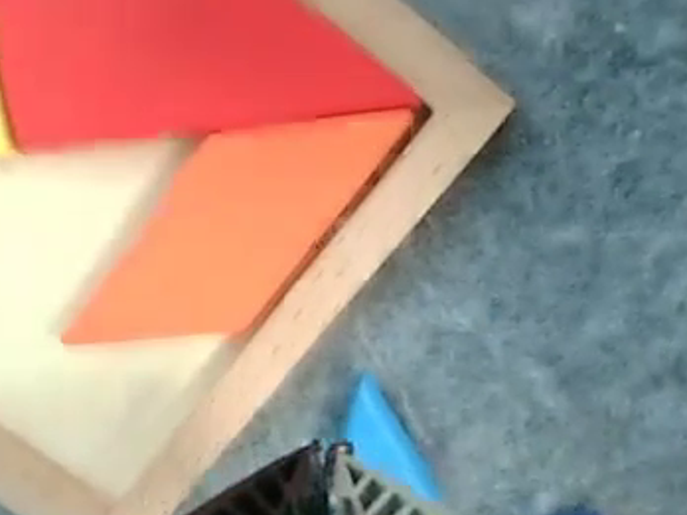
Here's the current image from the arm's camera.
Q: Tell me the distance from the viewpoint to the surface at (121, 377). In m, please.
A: about 0.172 meters
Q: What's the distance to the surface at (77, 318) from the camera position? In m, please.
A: about 0.162 meters
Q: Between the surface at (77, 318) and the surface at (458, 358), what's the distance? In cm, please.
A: about 7.1 centimeters
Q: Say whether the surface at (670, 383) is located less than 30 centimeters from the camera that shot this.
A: yes
